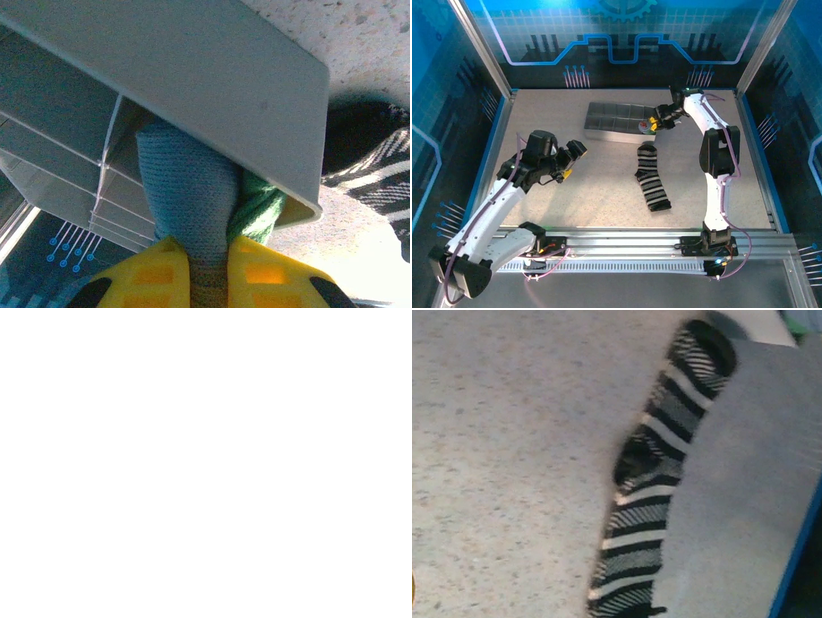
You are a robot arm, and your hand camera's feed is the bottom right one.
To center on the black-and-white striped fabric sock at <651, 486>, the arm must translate right.
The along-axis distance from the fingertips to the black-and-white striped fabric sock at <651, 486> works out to 262 millimetres.
